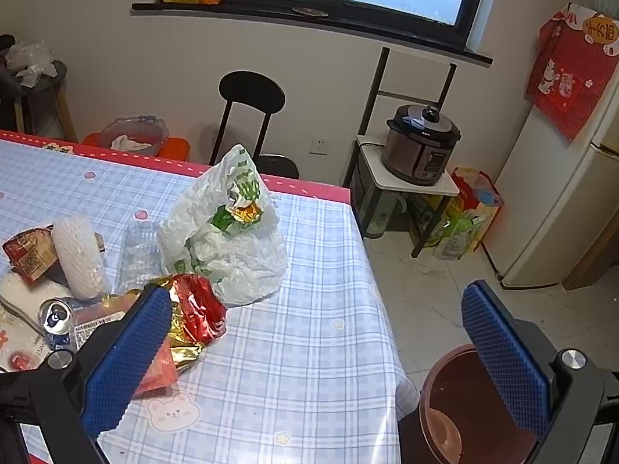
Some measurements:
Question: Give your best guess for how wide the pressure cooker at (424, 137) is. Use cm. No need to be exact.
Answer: 26 cm

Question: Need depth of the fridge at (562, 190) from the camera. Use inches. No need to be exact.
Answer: 50 in

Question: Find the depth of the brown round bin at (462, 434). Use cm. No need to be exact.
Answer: 59 cm

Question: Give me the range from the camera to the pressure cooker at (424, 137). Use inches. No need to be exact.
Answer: 50 in

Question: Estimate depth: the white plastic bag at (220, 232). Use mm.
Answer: 506 mm

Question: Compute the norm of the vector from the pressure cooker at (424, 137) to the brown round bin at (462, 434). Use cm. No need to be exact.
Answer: 100 cm

